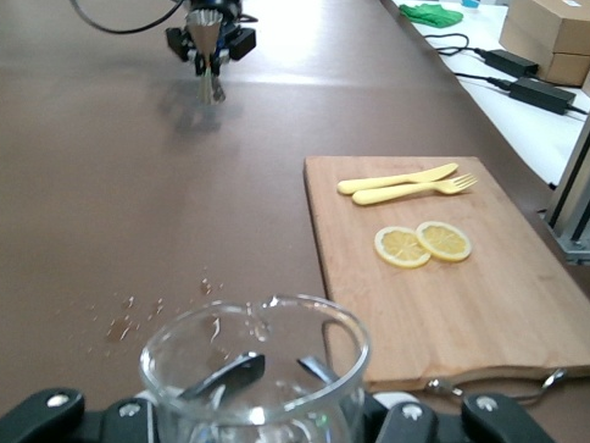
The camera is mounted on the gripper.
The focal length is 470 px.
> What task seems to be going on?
Handling a clear glass container
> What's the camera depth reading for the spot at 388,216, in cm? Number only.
51.4
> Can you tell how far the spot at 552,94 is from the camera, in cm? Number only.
81.9
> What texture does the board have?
Light wood grain
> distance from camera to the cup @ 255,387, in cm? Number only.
15.0
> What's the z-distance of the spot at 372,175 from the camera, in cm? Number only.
57.8
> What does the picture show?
A gripper holds a clear glass container over a brown table with water drops, beside a wooden board with two lemon slices and a yellow knife and fork, while another robot gripper hangs in the background.
